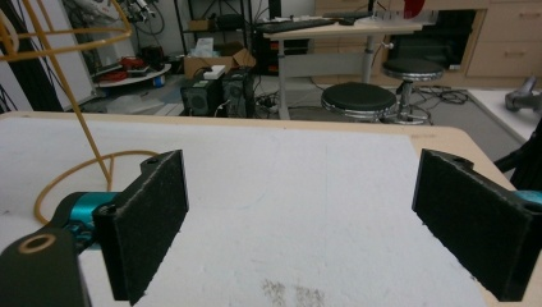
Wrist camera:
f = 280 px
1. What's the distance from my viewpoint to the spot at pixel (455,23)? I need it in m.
2.23 metres
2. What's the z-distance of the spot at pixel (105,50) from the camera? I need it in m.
2.62 metres
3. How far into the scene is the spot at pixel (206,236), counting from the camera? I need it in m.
0.28 metres
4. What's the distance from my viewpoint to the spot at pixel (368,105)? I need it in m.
1.10 metres
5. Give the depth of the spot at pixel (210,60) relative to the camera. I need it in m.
2.55 metres
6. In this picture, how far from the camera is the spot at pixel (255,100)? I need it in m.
2.09 metres
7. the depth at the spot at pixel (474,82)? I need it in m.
2.36 metres
